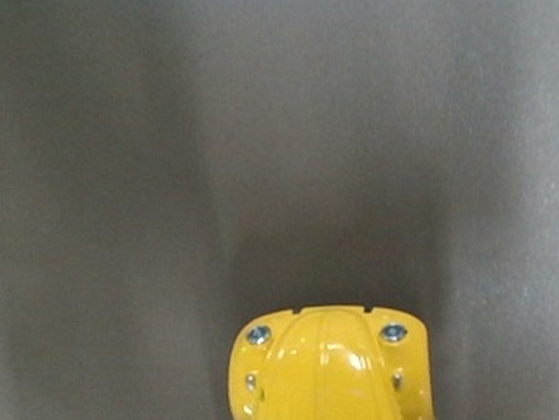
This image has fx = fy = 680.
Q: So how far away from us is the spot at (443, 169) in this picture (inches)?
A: 6.4in
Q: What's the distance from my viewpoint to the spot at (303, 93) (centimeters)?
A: 16.7cm
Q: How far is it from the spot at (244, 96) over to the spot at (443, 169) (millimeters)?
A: 51mm
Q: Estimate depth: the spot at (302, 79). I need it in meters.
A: 0.167m
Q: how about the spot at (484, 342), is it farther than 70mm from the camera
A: yes
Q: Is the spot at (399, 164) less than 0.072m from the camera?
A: no
